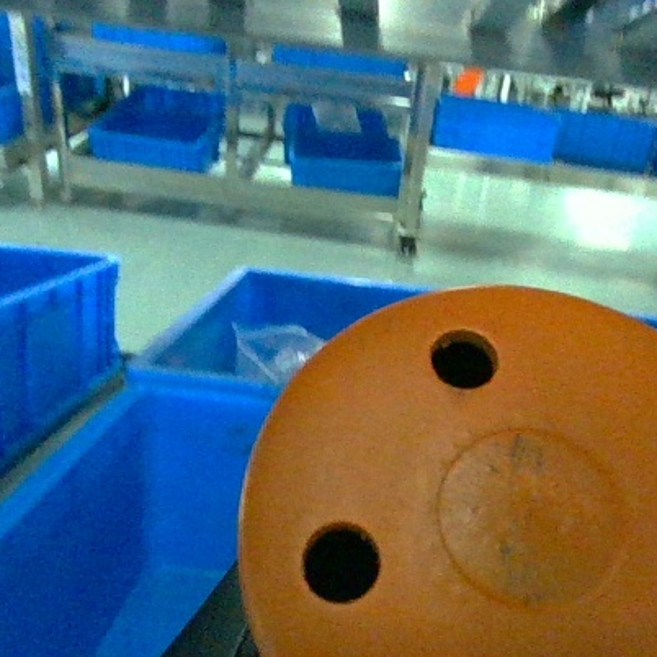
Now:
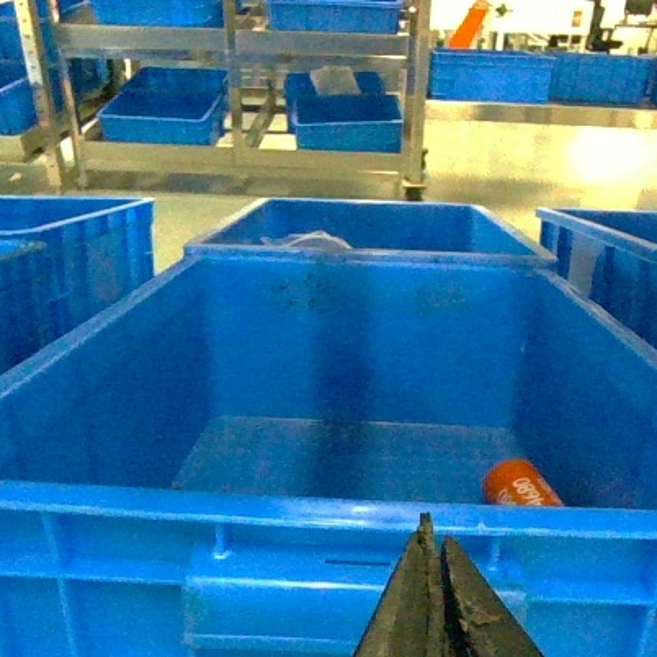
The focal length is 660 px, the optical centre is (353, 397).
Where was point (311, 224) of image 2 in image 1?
[290, 303]
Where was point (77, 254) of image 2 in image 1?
[13, 338]
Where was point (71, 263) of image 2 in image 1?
[3, 351]
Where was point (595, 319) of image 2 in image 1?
hidden
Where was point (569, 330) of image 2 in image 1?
hidden
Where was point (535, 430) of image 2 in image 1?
hidden
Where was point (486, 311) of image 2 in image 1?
hidden
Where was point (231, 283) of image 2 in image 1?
[178, 422]
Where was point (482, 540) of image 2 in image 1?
out of view
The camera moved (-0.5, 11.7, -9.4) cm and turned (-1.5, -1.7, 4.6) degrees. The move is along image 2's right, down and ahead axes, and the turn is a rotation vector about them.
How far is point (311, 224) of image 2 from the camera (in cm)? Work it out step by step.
Same point in image 1: (290, 303)
Lens distortion: small
Without the rotation = (290, 303) rotated by (1.5, 1.7, -4.6) degrees = (301, 290)
Shift in y = 290 − 224 = 66 px
Pixels from centre = 290 − 397 = -107 px
Depth = (focal length × move down − pixels from centre × move ahead) ÷ shift = (660 × 11.7 − (-107) × (-9.4)) ÷ 66 = (7722 − 1005.8) ÷ 66 = 6716.2 ÷ 66 = 101.8 cm
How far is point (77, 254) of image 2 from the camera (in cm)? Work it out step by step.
Same point in image 1: (13, 338)
Lens distortion: small
Without the rotation = (13, 338) rotated by (1.5, 1.7, -4.6) degrees = (32, 348)
Shift in y = 348 − 254 = 94 px
Pixels from centre = 348 − 397 = -49 px
Depth = (focal length × move down − pixels from centre × move ahead) ÷ shift = (660 × 11.7 − (-49) × (-9.4)) ÷ 94 = (7722 − 460.6) ÷ 94 = 7261.4 ÷ 94 = 77.2 cm
